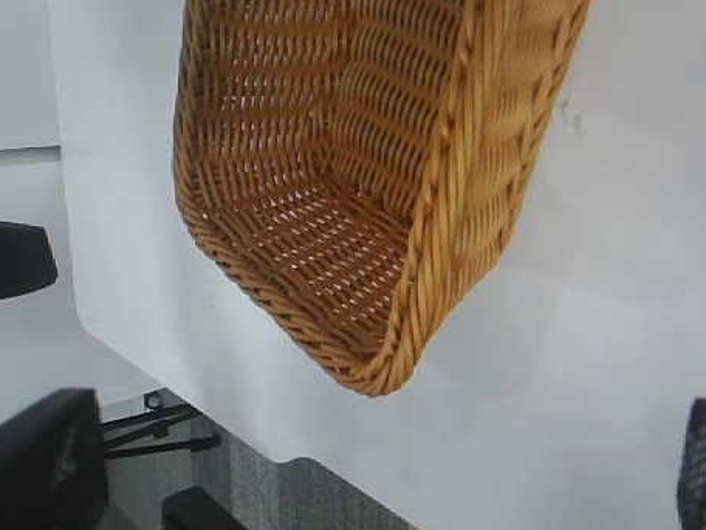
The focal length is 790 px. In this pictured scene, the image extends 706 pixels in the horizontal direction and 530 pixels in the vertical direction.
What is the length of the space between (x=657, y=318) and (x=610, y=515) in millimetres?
87

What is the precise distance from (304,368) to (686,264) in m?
0.257

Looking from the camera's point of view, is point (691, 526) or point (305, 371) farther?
point (305, 371)

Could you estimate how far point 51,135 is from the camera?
793 millimetres

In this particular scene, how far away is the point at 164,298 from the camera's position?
2.001 ft

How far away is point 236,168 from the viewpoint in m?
0.388

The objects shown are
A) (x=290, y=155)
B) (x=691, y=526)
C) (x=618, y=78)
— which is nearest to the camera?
(x=691, y=526)

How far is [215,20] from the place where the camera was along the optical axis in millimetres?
361

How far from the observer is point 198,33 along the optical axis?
0.363 m

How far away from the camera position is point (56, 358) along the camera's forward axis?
859 millimetres

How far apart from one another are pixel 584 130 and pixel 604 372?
0.316 feet

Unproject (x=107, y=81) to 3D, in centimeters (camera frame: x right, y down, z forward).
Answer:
(-19.1, -14.3, 62.8)

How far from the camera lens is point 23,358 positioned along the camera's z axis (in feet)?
2.771

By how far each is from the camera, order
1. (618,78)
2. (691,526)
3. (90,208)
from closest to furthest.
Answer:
1. (691,526)
2. (618,78)
3. (90,208)

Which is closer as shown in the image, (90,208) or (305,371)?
(305,371)

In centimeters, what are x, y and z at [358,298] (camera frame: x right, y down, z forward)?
(0.2, 1.4, 34.5)

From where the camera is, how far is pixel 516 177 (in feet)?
1.016

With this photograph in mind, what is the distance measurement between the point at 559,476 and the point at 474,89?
0.623 ft

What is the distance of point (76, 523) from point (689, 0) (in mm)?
251

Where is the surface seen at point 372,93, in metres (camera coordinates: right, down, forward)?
(0.010, -0.084, 0.387)

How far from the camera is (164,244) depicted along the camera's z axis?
598mm

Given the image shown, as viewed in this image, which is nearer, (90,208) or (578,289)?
(578,289)

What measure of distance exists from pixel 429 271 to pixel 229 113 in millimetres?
167
